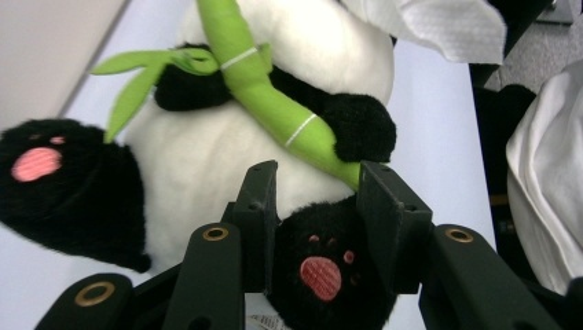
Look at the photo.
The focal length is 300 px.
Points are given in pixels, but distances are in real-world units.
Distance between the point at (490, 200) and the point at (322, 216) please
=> 12.3 inches.
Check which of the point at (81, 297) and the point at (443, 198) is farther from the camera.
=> The point at (443, 198).
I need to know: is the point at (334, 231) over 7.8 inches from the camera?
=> No.
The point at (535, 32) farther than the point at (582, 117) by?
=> 32.1 inches.
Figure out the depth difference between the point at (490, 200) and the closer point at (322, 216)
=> 9.0 inches.
